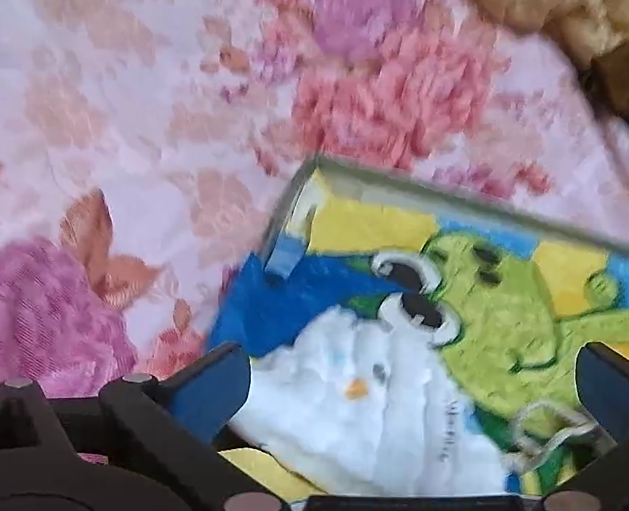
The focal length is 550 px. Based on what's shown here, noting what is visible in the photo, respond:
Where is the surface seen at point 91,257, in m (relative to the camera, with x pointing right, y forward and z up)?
(-0.122, 0.281, -0.003)

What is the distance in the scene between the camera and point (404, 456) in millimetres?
209

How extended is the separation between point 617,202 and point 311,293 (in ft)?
1.245

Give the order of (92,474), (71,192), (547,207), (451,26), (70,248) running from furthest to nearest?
1. (451,26)
2. (547,207)
3. (71,192)
4. (70,248)
5. (92,474)

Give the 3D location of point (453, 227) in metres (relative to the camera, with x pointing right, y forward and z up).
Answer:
(0.114, 0.438, 0.022)

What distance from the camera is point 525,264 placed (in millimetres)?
424

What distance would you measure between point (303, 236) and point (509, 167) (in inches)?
10.30

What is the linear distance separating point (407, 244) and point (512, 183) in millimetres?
156

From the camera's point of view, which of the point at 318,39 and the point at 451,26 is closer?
the point at 318,39

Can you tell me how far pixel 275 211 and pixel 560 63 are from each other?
49.1 cm

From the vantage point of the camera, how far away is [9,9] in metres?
0.330

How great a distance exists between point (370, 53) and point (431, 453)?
468mm

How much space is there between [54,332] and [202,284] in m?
0.094

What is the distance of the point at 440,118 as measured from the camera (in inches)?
22.06

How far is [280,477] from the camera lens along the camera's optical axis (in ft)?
0.639

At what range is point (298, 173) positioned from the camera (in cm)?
40.1

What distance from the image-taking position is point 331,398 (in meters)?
0.222

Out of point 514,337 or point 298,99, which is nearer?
point 514,337

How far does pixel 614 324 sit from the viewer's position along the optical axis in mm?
393

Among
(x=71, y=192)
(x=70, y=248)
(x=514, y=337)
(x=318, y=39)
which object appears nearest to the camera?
(x=70, y=248)

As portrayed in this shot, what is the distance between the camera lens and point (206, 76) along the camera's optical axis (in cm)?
48.4

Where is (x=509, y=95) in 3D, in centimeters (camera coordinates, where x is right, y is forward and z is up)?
(22.8, 59.6, 18.9)

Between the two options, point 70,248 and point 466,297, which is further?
point 466,297
